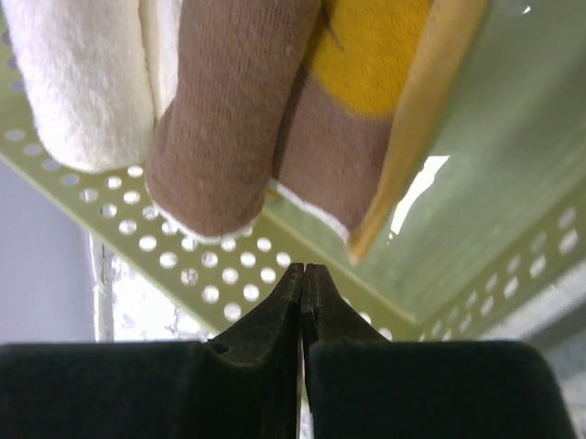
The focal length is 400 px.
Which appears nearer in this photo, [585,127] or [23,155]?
[585,127]

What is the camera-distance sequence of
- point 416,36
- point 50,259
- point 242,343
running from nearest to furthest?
point 242,343 → point 416,36 → point 50,259

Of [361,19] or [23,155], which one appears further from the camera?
[23,155]

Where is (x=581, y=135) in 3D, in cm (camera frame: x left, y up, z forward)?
(-11.2, 3.3, 14.4)

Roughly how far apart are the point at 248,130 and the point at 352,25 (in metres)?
0.056

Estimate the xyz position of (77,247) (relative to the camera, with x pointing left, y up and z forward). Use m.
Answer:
(0.219, -0.029, 0.423)

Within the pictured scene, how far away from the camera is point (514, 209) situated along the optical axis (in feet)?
0.563

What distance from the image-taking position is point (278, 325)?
88mm

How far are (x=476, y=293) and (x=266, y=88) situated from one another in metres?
0.135

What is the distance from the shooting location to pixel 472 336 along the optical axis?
164mm

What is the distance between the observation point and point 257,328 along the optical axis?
86 mm

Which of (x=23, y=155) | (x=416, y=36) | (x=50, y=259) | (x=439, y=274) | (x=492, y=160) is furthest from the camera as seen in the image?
(x=50, y=259)

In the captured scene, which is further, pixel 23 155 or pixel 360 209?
pixel 23 155

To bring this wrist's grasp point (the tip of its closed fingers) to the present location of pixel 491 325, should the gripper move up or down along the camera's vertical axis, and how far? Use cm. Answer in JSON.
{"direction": "down", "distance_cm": 2.3}

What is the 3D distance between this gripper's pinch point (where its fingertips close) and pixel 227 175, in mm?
58

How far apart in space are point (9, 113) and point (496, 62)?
0.257 m

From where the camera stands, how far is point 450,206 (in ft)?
0.614

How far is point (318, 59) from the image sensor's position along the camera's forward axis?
15.5 centimetres

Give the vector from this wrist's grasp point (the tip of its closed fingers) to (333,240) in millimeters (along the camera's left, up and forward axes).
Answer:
(-19, 7, 87)

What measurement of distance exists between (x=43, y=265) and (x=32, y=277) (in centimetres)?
1.4

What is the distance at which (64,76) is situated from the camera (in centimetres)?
18.2

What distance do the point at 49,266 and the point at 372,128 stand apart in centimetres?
37.5

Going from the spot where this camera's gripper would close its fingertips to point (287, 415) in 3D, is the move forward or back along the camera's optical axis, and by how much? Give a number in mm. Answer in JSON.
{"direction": "back", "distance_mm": 80}

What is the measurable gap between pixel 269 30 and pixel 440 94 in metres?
0.068

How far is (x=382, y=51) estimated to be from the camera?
14.4cm

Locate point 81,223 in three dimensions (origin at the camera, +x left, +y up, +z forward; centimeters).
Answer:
(11.4, -0.2, 22.5)

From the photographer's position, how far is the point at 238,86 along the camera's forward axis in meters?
0.149
